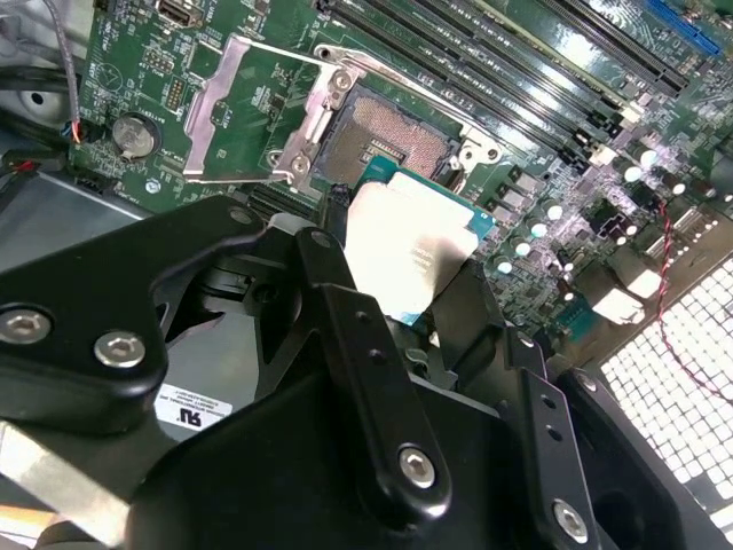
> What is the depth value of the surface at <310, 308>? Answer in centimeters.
9 centimeters.
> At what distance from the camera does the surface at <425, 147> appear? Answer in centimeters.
22 centimeters.
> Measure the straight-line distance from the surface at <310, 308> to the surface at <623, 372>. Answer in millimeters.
217 millimeters.
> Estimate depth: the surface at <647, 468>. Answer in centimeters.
9 centimeters.
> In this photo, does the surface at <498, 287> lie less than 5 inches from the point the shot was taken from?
No.
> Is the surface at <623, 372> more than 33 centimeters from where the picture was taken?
No.
